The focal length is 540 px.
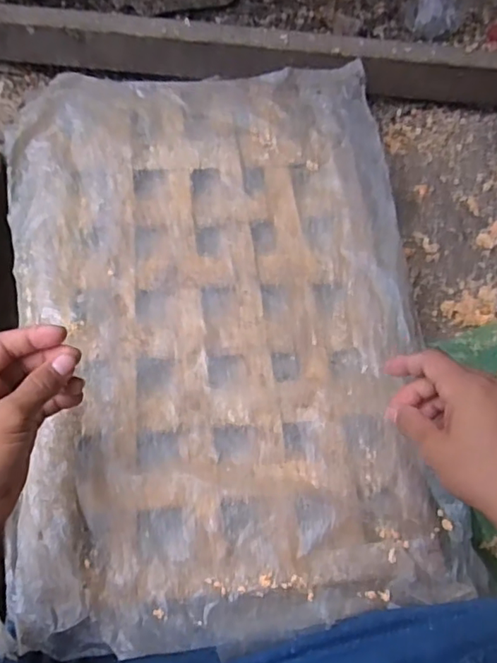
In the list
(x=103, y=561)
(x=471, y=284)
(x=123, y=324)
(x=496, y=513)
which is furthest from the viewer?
(x=471, y=284)

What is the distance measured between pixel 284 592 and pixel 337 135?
480mm

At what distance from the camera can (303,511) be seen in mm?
449

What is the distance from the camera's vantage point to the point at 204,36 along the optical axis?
0.731 m

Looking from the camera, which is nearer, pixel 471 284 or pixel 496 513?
pixel 496 513

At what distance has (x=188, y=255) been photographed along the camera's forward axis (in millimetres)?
567

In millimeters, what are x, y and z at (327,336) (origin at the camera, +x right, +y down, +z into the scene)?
(75, 9, 541)

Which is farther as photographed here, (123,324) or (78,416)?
(123,324)

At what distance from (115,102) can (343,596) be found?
56.3cm

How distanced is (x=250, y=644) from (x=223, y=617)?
0.031 metres

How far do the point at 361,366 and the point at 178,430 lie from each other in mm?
184

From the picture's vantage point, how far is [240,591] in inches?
16.44

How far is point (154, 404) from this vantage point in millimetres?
487

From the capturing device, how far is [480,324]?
677 mm

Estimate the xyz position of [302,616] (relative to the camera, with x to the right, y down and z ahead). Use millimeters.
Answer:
(45, 236, 422)

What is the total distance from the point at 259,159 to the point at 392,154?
0.237 meters

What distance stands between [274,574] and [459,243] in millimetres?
489

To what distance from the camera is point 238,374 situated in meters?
0.514

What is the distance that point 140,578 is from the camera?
41.3cm

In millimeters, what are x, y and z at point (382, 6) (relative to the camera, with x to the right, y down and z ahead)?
(193, -474, 923)

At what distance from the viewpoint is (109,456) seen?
1.507 feet

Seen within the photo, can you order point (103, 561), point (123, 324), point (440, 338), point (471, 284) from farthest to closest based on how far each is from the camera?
point (471, 284), point (440, 338), point (123, 324), point (103, 561)

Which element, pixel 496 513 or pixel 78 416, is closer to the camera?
pixel 496 513
